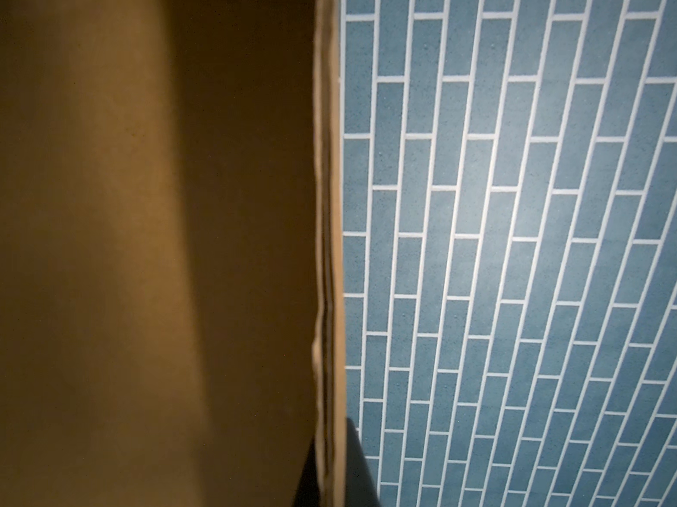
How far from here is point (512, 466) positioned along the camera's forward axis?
0.544 metres

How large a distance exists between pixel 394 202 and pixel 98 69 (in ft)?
1.166

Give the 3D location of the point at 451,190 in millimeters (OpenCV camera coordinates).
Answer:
(158, -81, 418)

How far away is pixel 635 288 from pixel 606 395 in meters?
0.184

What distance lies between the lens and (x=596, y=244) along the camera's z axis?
430 mm

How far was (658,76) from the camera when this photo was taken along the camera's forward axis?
37.5cm

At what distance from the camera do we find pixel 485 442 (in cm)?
53.1

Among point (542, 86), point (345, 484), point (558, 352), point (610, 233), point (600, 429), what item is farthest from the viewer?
point (600, 429)

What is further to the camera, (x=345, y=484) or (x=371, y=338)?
(x=371, y=338)

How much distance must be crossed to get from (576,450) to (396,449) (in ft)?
1.069

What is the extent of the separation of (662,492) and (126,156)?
94.3 cm

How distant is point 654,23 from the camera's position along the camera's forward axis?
36.2 cm

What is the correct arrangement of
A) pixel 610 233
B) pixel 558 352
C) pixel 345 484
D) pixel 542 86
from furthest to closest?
1. pixel 558 352
2. pixel 610 233
3. pixel 542 86
4. pixel 345 484

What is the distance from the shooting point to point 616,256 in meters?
0.434

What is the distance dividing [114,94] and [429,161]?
367 mm

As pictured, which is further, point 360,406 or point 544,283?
point 360,406

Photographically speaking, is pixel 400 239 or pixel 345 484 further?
pixel 400 239

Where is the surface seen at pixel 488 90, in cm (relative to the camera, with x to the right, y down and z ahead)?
(19.0, -19.3, 38.6)

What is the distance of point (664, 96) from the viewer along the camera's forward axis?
1.247 feet

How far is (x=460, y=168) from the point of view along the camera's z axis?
0.410m

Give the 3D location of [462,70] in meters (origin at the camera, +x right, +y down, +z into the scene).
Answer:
(0.155, -0.214, 0.382)

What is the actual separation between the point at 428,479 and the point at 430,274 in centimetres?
39.8

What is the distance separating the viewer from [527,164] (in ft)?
1.332
